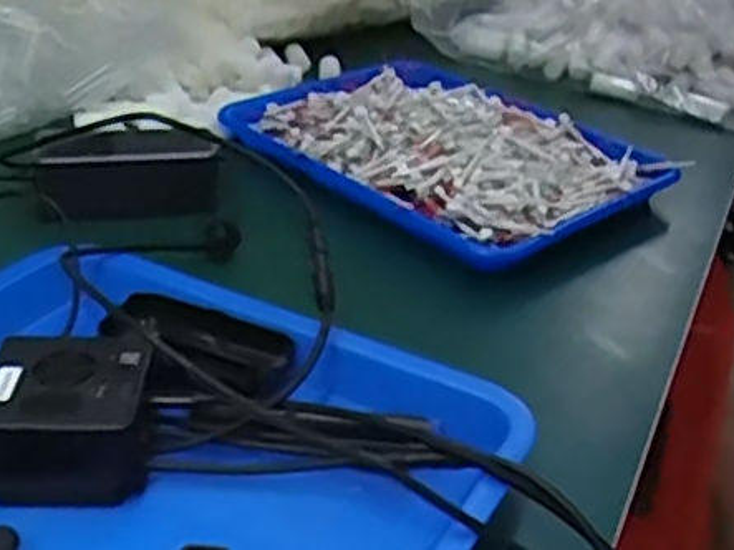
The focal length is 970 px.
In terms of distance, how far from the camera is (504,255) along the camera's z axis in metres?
0.652

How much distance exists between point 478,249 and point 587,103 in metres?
0.415

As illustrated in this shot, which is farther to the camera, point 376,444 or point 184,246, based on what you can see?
point 184,246

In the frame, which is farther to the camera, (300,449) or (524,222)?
(524,222)

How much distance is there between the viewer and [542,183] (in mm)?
717

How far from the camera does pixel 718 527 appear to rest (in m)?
1.270

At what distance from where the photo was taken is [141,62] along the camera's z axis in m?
0.872

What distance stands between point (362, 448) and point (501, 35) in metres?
0.700

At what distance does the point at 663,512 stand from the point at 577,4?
638 mm

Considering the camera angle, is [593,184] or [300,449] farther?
[593,184]

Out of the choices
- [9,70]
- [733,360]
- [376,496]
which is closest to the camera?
[376,496]

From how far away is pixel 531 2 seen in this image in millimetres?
1094

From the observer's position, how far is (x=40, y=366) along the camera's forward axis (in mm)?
478

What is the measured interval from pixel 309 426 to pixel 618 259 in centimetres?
31.5

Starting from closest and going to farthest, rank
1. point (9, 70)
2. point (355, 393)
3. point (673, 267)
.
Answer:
point (355, 393), point (673, 267), point (9, 70)

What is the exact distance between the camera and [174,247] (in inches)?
27.17

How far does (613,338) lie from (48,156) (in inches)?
16.04

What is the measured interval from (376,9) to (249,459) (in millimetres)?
696

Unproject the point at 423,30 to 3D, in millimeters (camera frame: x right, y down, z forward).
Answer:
(61, -264, 1048)

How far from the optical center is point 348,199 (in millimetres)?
730

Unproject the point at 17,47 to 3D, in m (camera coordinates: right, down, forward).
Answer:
(-0.287, -0.187, 0.800)

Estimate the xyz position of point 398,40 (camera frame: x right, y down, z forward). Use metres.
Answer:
(0.035, -0.261, 1.081)

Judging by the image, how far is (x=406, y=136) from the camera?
2.550ft
